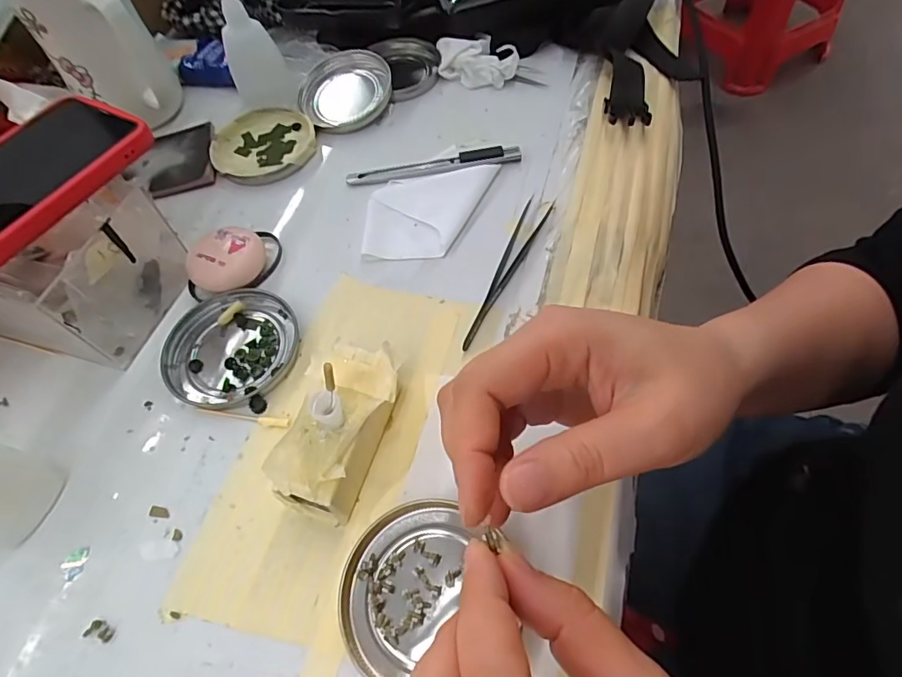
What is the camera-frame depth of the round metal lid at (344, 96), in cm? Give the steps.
Edges: (298, 93), (392, 92)
True size across the line of sight ~ 7.6 cm
Apparent size = sqrt((392 - 298)**2 + (93 - 92)**2) = 94 px
Focal length ~ 520 px
Distance = focal length * true size / apparent size = 520 * 7.6 / 94 = 42.0 cm
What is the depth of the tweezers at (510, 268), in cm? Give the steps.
Edges: (554, 201), (462, 348)
True size across the line of sight ~ 10.8 cm
Apparent size = sqrt((554 - 462)**2 + (348 - 201)**2) = 173 px
Distance = focal length * true size / apparent size = 520 * 10.8 / 173 = 32.5 cm
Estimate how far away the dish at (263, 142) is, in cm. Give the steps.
Edges: (210, 146), (317, 146)
True size across the line of sight ~ 8.4 cm
Apparent size = 317 - 210 = 107 px
Distance = focal length * true size / apparent size = 520 * 8.4 / 107 = 40.8 cm
